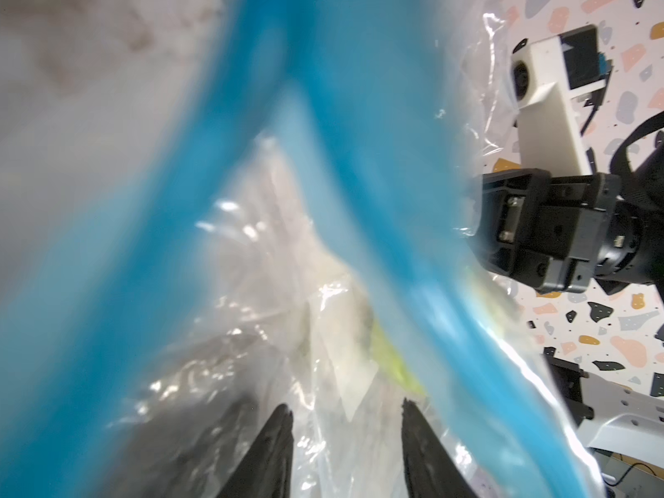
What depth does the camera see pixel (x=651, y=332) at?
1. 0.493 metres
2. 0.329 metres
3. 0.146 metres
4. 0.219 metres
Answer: 1
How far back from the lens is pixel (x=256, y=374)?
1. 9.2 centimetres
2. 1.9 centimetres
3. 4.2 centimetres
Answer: 1
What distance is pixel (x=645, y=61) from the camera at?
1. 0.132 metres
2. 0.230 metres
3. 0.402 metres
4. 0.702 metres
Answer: 3
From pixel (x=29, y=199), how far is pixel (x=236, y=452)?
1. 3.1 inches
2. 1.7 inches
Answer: 1
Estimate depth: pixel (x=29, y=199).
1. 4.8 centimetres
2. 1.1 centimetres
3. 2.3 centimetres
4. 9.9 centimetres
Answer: 1
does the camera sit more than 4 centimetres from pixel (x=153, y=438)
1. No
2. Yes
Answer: 2
